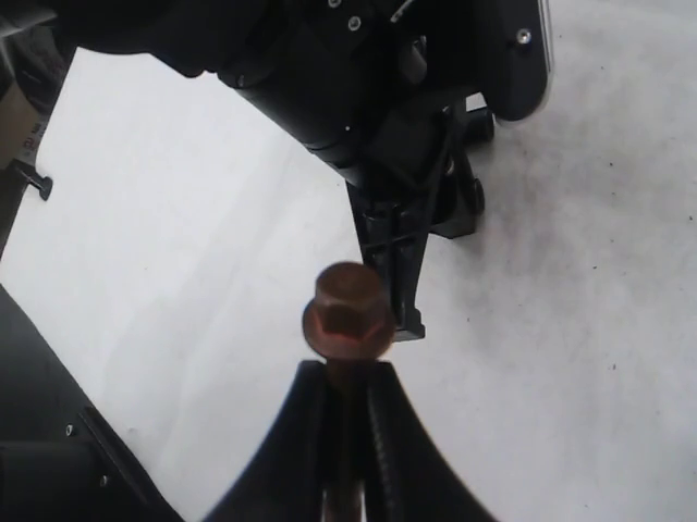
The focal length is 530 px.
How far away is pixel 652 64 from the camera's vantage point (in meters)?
0.289

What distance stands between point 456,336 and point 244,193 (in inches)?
8.21

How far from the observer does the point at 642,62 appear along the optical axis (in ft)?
0.957

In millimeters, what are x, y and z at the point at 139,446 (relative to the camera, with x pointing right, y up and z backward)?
(-175, -171, -443)

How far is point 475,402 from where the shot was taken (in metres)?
0.303

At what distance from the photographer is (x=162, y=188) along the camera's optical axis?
0.484 meters

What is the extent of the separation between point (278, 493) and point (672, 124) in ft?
0.928

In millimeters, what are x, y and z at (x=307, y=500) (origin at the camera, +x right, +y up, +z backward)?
(-6, -37, -76)

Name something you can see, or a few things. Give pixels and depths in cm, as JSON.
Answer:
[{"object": "worktop", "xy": [588, 327], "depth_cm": 28.2}, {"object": "bolt", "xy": [349, 311], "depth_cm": 9.3}]

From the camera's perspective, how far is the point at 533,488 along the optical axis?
278mm

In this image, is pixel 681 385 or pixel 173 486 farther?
pixel 173 486

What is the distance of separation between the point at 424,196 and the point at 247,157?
8.38 inches

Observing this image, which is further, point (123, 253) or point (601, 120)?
point (123, 253)

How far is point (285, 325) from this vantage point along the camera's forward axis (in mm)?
382

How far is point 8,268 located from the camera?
61.1cm

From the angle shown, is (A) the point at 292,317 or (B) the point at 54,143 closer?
(A) the point at 292,317

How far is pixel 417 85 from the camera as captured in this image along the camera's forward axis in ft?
0.758

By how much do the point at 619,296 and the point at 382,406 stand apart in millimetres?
220
